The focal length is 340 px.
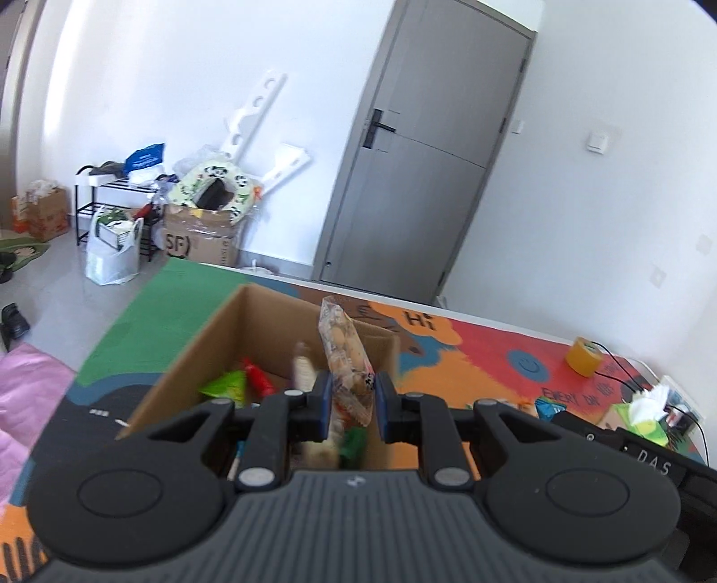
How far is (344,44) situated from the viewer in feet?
4.483

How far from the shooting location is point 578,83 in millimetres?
1025

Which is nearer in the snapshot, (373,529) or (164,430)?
(373,529)

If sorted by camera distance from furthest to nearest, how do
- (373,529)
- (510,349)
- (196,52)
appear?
(196,52)
(510,349)
(373,529)

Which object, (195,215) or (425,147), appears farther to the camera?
(425,147)

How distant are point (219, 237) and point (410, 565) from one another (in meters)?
1.686

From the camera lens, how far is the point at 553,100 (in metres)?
1.219

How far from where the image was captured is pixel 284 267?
197.8 cm

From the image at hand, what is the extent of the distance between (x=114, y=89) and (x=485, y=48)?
2181 millimetres

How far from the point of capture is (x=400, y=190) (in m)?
1.816

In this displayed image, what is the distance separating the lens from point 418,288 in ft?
7.063

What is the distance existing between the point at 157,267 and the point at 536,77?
238.8 centimetres

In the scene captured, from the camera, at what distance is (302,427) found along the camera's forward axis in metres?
0.096

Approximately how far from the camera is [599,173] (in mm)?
948

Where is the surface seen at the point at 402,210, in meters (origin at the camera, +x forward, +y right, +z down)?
(1.875, 0.275, -0.520)

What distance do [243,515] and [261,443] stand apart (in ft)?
0.083

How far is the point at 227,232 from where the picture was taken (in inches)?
60.55

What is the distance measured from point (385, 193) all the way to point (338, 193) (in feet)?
0.879

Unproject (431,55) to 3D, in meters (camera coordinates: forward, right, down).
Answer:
(1.420, 0.415, -1.328)

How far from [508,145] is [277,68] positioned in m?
1.338

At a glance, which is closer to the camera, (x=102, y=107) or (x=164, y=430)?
(x=164, y=430)

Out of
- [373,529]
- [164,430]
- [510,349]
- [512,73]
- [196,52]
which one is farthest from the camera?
[512,73]

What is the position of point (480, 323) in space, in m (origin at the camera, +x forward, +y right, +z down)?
(0.612, 0.243, 0.044)
